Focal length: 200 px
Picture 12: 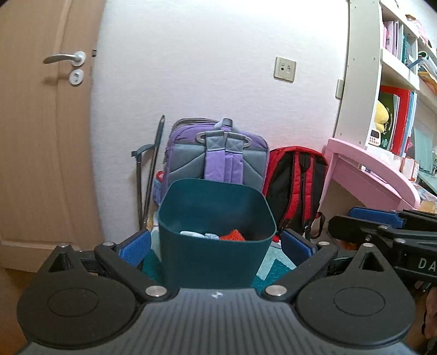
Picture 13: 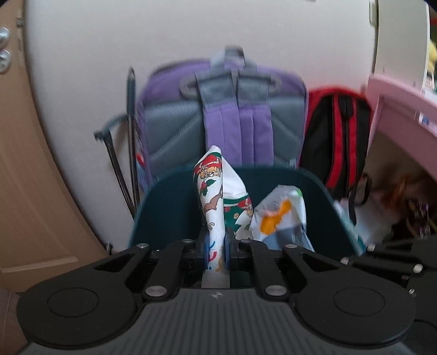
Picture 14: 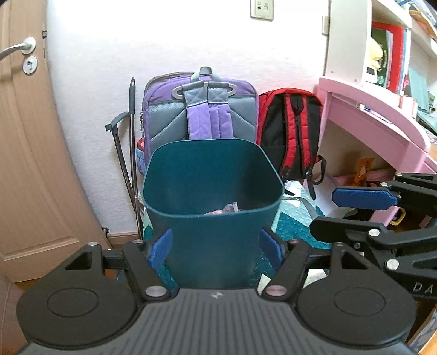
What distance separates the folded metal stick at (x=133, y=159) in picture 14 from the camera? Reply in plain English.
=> I'd estimate 64.8cm.
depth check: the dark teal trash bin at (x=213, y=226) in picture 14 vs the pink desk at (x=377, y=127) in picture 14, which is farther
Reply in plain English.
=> The pink desk is deeper.
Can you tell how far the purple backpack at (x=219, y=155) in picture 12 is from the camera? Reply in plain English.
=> It's 54.4cm away.
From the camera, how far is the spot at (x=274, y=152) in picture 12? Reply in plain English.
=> It's roughly 74.6cm from the lens.
